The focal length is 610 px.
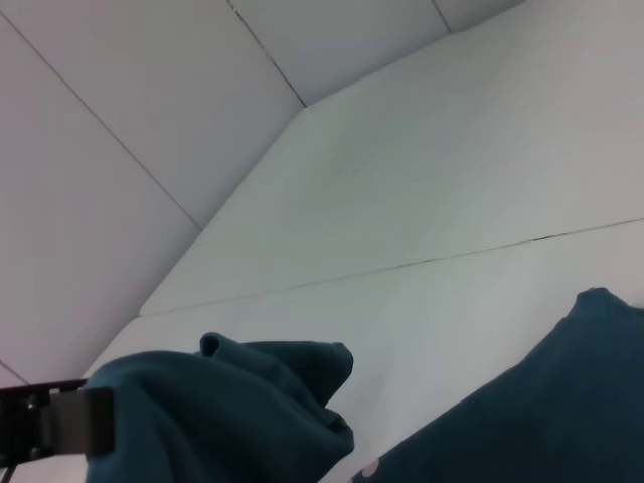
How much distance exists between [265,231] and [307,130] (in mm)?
339

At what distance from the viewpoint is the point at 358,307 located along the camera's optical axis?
0.58 metres

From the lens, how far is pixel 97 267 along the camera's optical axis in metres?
1.01

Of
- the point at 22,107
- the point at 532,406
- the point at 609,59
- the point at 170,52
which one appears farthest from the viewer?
the point at 170,52

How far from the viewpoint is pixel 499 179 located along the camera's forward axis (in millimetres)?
594

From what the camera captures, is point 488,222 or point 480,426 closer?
point 480,426

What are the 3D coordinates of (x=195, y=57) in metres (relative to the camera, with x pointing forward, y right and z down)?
(1.164, -0.251, -0.354)

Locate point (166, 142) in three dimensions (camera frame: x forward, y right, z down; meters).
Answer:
(1.112, -0.293, -0.185)

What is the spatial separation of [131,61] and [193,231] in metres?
0.32

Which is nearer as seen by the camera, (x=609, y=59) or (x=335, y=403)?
(x=335, y=403)

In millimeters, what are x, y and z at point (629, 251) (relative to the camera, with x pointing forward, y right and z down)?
(419, 205, 5)

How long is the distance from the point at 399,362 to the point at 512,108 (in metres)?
0.36

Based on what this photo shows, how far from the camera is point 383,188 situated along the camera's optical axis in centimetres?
74.7

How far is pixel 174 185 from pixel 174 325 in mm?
349

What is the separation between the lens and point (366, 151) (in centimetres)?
88.2

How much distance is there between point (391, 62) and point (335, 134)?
0.21 m

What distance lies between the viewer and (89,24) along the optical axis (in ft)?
3.39

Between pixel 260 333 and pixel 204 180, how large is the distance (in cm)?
56.2

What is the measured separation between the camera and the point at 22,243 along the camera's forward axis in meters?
0.94

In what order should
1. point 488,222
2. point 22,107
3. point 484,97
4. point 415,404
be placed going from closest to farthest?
point 415,404 → point 488,222 → point 484,97 → point 22,107

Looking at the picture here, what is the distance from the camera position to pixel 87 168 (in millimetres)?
1014

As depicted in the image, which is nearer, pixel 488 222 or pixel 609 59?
pixel 488 222

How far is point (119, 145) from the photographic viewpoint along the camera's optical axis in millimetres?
1054
